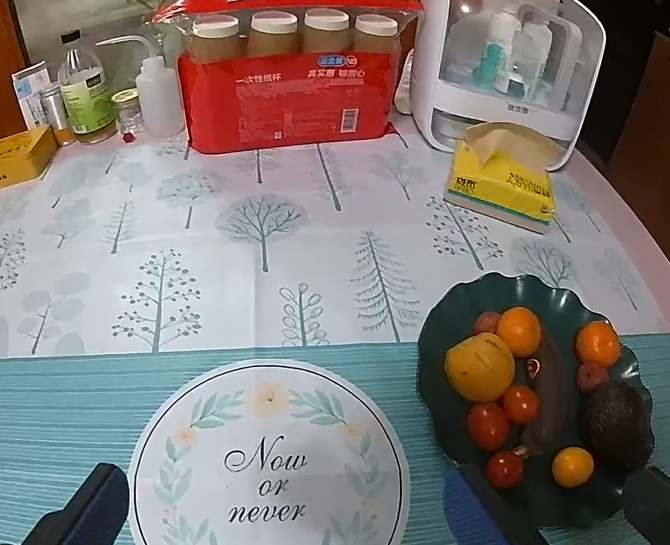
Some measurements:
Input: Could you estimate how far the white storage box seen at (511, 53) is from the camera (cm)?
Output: 53.1 centimetres
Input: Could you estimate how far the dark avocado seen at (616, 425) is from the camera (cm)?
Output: 26.0 centimetres
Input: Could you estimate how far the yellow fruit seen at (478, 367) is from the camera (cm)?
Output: 28.7 centimetres
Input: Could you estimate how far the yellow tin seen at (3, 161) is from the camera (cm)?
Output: 48.5 centimetres
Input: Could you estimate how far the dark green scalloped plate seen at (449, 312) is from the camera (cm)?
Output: 35.5 centimetres
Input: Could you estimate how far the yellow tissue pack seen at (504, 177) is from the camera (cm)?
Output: 46.7 centimetres
